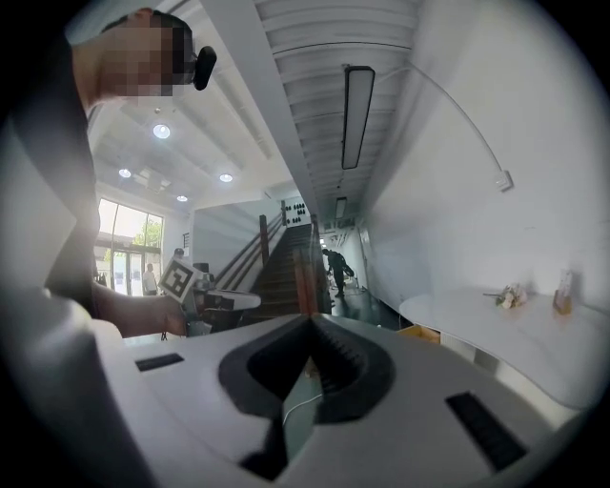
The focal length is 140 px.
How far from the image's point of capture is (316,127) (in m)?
1.393

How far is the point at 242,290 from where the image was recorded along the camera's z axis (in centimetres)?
245.8

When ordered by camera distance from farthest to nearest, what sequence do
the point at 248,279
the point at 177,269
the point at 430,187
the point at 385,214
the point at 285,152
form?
the point at 248,279
the point at 385,214
the point at 285,152
the point at 430,187
the point at 177,269

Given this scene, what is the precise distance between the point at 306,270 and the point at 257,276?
212.0 cm

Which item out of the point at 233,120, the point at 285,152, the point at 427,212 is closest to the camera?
the point at 427,212

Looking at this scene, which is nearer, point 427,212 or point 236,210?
point 427,212

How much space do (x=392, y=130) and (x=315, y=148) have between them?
100.7cm

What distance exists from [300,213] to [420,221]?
6.895 meters

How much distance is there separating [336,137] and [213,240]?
2.318 meters

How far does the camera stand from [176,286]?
0.190 m

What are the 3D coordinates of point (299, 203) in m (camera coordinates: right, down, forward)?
(-0.497, -2.182, 7.937)

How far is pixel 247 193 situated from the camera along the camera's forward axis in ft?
22.177

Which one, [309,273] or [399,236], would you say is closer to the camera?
[309,273]

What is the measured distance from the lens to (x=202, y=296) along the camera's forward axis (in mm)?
216

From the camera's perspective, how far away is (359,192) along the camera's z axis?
3152 millimetres

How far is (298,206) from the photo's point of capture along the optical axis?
792.4 cm

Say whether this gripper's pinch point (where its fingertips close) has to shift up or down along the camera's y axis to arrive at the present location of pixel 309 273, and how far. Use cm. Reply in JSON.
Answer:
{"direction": "down", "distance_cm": 23.9}

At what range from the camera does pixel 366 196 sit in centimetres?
305.0

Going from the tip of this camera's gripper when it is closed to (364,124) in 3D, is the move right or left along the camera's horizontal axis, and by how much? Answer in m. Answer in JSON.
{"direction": "right", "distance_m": 0.508}

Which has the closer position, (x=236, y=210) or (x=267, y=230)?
(x=236, y=210)

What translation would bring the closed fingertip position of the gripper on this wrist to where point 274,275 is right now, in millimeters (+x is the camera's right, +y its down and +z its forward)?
(-744, 682, 2926)

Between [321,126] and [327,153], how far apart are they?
1.637 ft

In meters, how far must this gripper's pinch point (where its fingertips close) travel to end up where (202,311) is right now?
0.227

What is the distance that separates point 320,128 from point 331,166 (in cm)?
79.3

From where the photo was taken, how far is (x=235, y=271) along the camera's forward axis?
2423 millimetres

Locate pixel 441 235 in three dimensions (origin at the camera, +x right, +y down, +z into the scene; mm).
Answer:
(1157, -54, 986)

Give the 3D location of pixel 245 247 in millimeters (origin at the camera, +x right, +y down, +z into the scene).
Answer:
(-1335, 110, 2894)
